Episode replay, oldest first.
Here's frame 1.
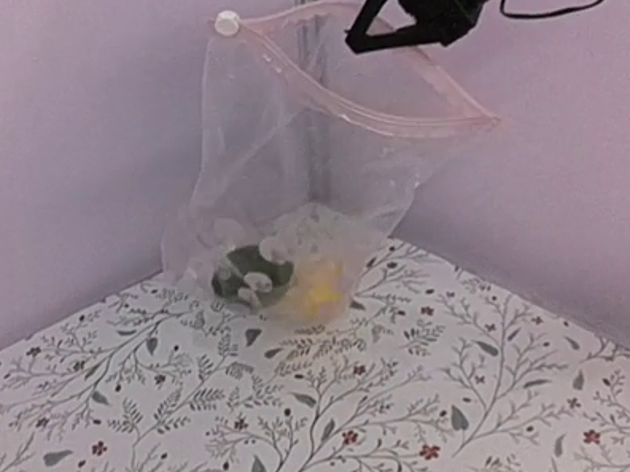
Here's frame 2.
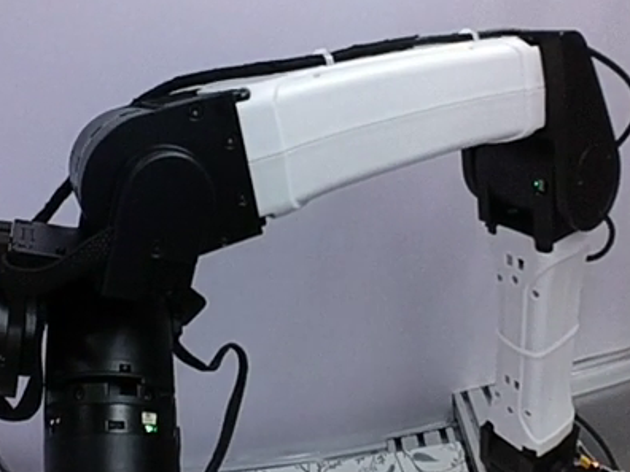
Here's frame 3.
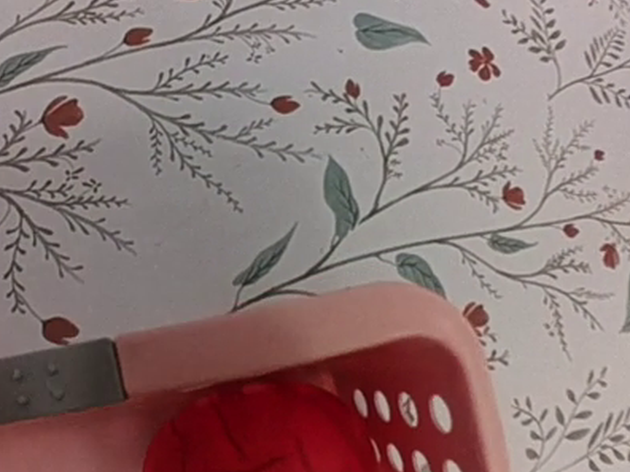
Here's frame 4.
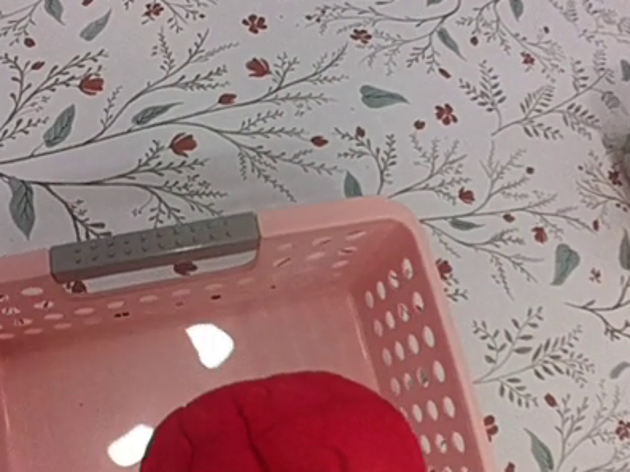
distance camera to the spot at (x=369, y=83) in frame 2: 8.8 inches
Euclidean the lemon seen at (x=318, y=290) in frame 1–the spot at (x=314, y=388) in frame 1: 4.9 inches
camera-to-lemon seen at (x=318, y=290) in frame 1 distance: 24.4 inches
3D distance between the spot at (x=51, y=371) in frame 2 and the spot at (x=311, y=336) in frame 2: 18.4 inches
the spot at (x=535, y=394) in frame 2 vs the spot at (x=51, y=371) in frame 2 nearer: the spot at (x=51, y=371) in frame 2
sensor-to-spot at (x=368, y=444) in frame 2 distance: 26.4 inches
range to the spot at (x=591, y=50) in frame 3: 9.5 inches
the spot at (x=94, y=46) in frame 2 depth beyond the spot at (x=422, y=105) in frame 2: 10.6 inches
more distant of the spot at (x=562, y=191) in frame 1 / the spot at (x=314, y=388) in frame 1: the spot at (x=562, y=191) in frame 1
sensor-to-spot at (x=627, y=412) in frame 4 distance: 11.6 inches
